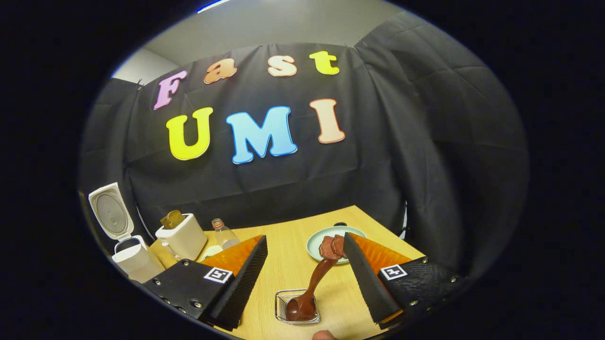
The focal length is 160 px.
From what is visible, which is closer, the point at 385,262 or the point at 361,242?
the point at 385,262

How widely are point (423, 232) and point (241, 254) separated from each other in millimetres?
924

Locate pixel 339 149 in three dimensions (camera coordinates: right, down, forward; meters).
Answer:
(0.218, -0.148, 0.877)

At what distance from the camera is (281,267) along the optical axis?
1.268 feet

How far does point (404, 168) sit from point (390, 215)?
0.369 meters

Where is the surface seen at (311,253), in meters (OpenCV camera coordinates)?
(0.027, 0.293, 0.421)

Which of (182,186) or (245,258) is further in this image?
(182,186)

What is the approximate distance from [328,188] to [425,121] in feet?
2.397

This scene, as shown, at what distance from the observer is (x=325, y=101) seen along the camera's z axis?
856 millimetres

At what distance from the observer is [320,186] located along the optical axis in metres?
0.870

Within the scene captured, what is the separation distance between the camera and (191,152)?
71.1cm

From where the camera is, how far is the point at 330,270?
0.340 meters

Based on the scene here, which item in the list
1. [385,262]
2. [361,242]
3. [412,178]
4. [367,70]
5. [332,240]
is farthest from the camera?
[367,70]

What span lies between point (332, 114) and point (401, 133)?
445 millimetres

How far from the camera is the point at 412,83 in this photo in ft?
1.840

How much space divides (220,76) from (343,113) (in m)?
0.867

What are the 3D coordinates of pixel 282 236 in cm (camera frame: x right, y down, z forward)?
(-8.3, 30.1, 57.5)

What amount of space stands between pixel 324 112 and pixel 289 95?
24.5cm

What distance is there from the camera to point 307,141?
2.792 feet

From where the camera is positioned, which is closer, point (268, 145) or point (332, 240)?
point (332, 240)

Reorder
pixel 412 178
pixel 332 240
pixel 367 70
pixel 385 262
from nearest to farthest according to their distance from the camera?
pixel 385 262
pixel 332 240
pixel 412 178
pixel 367 70

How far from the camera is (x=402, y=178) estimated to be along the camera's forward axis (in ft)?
2.552

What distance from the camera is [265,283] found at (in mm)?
315
